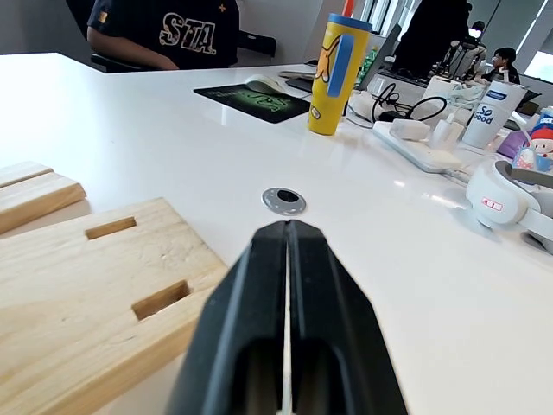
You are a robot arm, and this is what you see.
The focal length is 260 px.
- What's the z-distance of the point at x=480, y=400 from the camera, in centimetres?
- Roughly 18.1 centimeters.
- Estimate, in the real 3D scene, the distance from the point at x=79, y=327 to the point at x=510, y=367. Answer in centimetres.
- Roughly 30.7 centimeters.
- The point at x=282, y=91 or the point at x=79, y=327: which one is nearer the camera?
- The point at x=79, y=327.
- Give me the direct distance from the point at x=397, y=201 to the point at x=37, y=373. Answer in centimetres.
- Roughly 41.5 centimeters.
- Ranking the point at x=37, y=373 and the point at x=397, y=201 by distance from the camera, which comes out farther?
- The point at x=397, y=201.
- Tell me how far into the scene the point at x=510, y=367 sits, measured from the camera. Answer in centimetres.
- Roughly 20.7 centimeters.
- In three-dimensional space, how far apart are the point at x=282, y=91 and the point at x=480, y=400, in centimetres?
- Roughly 79.3 centimeters.
